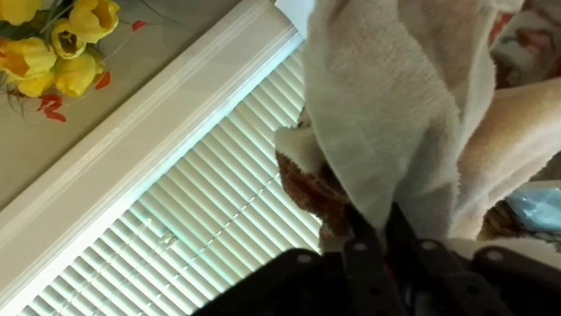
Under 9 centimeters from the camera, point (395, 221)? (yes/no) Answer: no
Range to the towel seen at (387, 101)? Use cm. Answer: 12.9 centimeters
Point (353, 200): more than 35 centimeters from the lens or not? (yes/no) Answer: no
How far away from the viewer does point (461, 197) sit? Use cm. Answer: 13.8 centimeters
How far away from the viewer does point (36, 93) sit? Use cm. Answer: 52.0 centimeters
